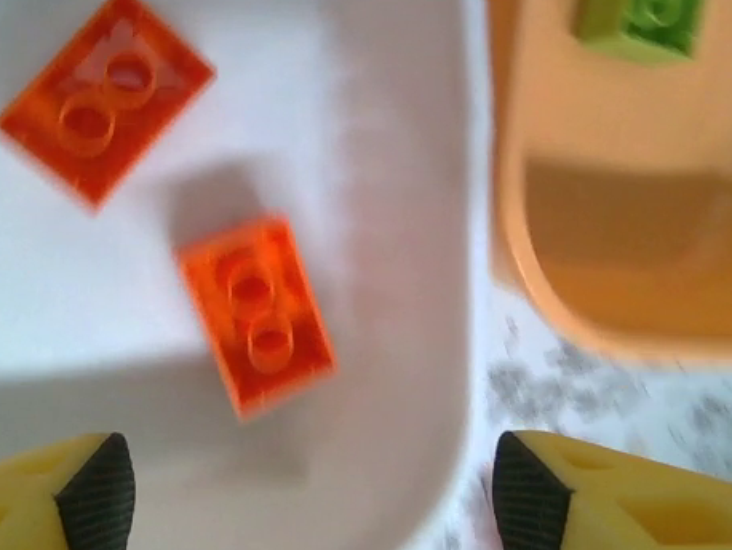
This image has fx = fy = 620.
1. If a vertical line through the gripper splits the frame and I delete the piece holding the orange brick at x=127, y=75, is it the left or right piece that gets deleted?
1: left 2: right
1
2. If the gripper closed right now aiming at the orange brick at x=127, y=75, on which side of the gripper, from the camera's view, would the orange brick at x=127, y=75 be left behind, left or right?
1: left 2: right
1
3. To centre the orange tub at x=652, y=179 in a zoomed-in view, which direction should the image itself be dragged, left or right?
1: left 2: right
1
